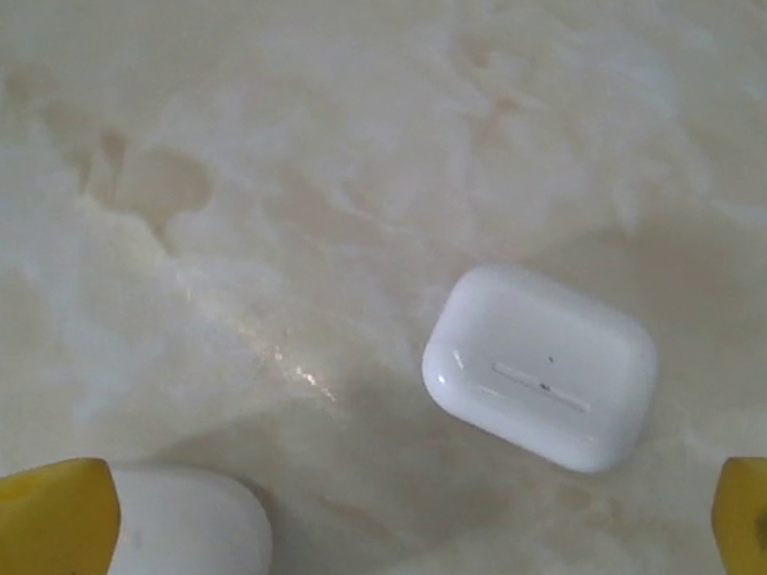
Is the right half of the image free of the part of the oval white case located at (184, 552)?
yes
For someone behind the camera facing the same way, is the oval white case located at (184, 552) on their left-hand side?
yes
